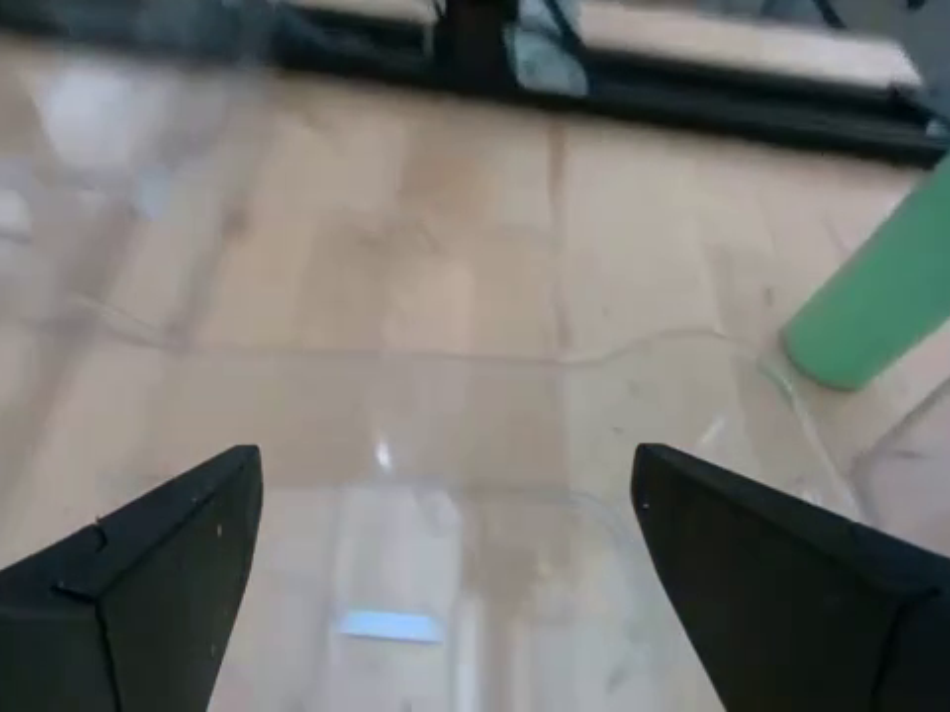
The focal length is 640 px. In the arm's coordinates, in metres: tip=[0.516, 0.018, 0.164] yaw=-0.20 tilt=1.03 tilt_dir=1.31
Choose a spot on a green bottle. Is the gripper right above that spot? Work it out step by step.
Green bottle: pixel (937, 256)
Spot straight below the gripper: (369, 679)
Offset right in the picture ≈ 0.233 m
Offset up in the picture ≈ 0.150 m
Picture right, in the arm's axes = (cos(yaw), sin(yaw)) = (cos(-0.20), sin(-0.20)) = (0.980, -0.199)
Picture up, in the arm's axes = (-sin(yaw), cos(yaw)) = (0.199, 0.980)
Move = offset right × picture right + offset up × picture up = 0.233 × (0.980, -0.199) + 0.150 × (0.199, 0.980) = (0.258, 0.101) m
Goal = tip + move = (0.516, 0.018) + (0.258, 0.101) = (0.774, 0.119) m
Length of the move = √(0.258² + 0.101²) = 0.277 m
Lined up (within 0.02 m)? 0.277 ≥ 0.02, so no
